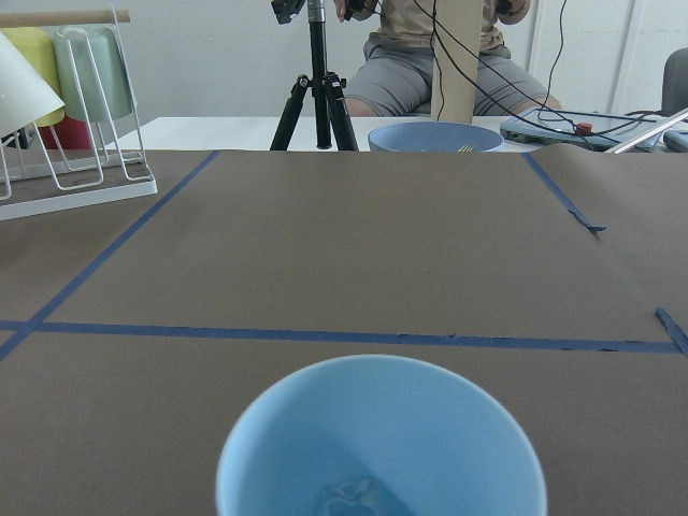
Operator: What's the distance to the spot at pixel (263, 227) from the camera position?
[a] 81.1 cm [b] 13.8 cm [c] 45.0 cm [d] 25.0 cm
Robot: c
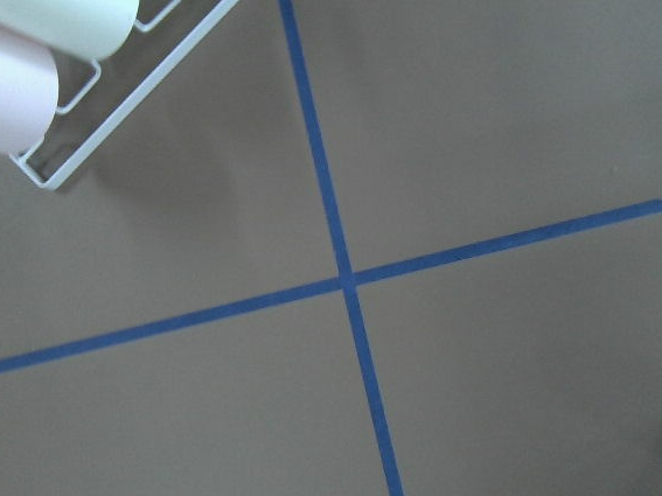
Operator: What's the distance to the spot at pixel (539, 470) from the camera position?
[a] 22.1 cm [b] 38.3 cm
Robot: b
